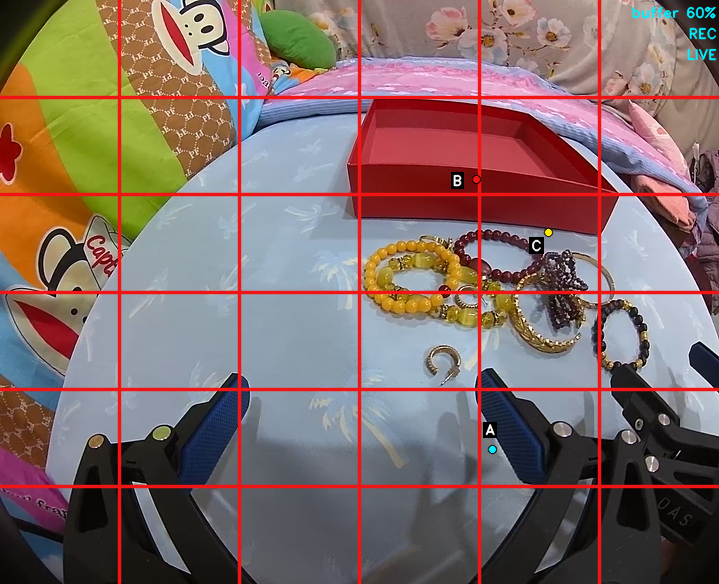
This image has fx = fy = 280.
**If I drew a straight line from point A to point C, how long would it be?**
Approx. 18.5 cm

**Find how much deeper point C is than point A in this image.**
Approx. 9.0 cm

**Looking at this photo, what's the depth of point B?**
Approx. 17.4 cm

